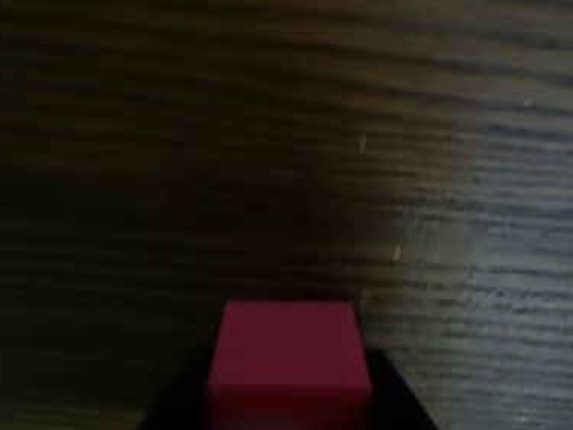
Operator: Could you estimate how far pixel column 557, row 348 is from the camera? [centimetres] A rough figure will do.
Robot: 11 centimetres
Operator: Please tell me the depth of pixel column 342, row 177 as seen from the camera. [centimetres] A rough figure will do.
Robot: 10 centimetres
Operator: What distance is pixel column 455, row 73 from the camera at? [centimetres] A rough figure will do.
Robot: 9 centimetres
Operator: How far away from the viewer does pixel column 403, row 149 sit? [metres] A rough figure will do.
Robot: 0.09 metres
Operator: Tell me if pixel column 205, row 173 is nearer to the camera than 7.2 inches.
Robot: yes
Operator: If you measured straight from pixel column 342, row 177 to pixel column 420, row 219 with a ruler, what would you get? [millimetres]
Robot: 18 millimetres
